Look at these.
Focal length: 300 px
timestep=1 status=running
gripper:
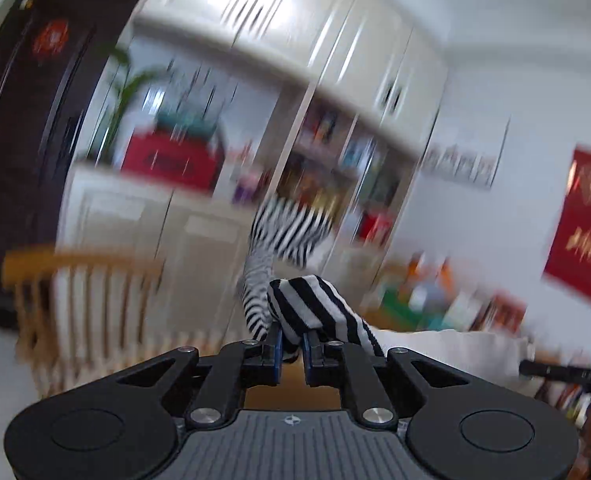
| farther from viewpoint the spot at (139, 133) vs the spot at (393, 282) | The spot at (393, 282). |
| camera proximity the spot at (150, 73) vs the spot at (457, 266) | The spot at (150, 73). |
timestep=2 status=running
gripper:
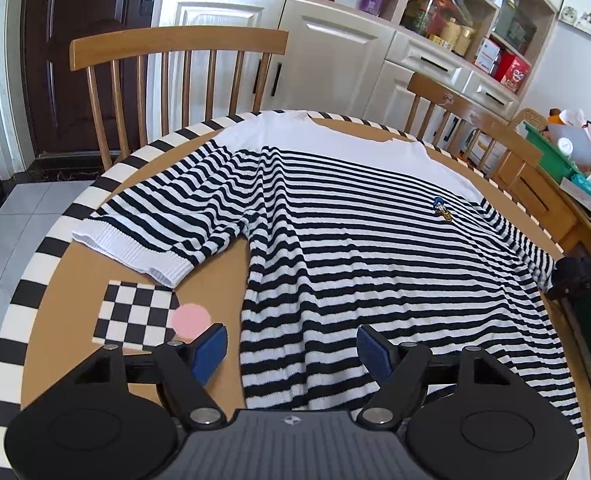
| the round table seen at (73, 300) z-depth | 0.16 m. |
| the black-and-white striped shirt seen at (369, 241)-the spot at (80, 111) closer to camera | The black-and-white striped shirt seen at (369, 241). |
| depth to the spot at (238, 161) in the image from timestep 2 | 0.31 m. |
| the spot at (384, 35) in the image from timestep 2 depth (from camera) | 0.92 m. |
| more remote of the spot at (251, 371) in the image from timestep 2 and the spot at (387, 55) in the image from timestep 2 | The spot at (387, 55) in the image from timestep 2. |
